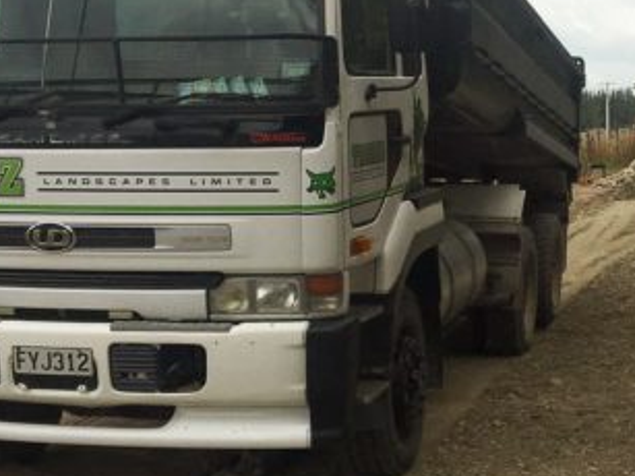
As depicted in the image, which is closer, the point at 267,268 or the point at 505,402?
the point at 267,268

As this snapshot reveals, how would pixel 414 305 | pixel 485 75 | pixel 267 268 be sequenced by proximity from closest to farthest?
1. pixel 267 268
2. pixel 414 305
3. pixel 485 75

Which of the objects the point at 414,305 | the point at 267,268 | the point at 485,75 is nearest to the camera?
the point at 267,268

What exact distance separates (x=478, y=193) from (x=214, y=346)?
161 inches

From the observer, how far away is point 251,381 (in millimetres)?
4624

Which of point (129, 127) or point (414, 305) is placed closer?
point (129, 127)

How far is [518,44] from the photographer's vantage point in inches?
319

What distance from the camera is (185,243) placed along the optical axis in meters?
4.65

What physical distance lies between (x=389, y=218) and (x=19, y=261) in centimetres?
167

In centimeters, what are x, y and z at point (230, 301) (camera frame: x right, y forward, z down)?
(-36, 470, 26)

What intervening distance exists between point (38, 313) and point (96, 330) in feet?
1.06

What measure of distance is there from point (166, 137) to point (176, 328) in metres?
0.77

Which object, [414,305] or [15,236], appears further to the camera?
[414,305]

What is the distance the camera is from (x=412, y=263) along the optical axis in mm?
5755

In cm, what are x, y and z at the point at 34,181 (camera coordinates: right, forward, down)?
(-115, 474, -23)

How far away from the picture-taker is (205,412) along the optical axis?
474cm

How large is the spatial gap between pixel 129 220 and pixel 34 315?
62cm

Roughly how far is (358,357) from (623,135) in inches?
1393

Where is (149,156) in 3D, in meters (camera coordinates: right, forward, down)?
(-0.67, 4.63, -0.33)

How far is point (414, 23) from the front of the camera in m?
5.16

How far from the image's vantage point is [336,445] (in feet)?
18.6

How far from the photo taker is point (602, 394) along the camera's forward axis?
7.25 m

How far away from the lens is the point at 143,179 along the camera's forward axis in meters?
4.64
